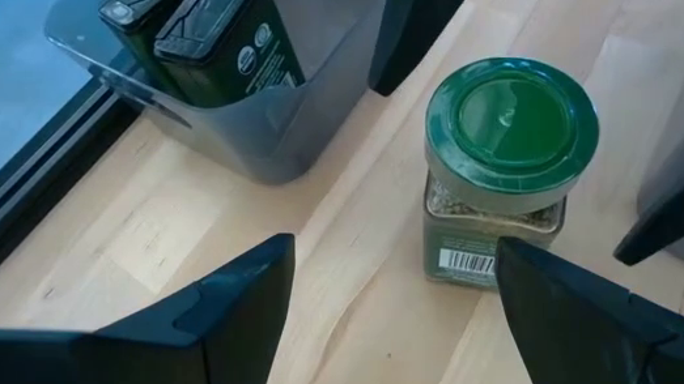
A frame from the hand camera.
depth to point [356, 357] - 193 mm
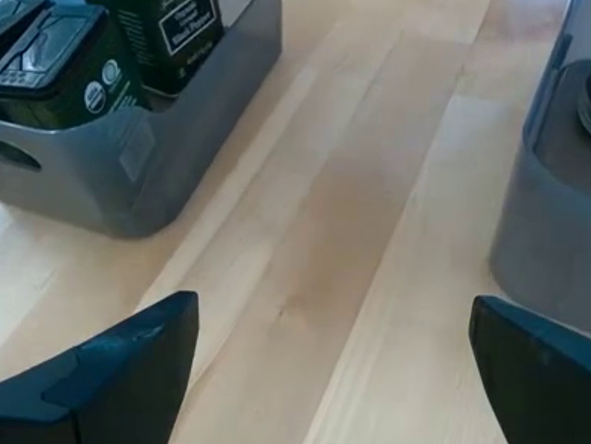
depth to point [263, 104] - 293 mm
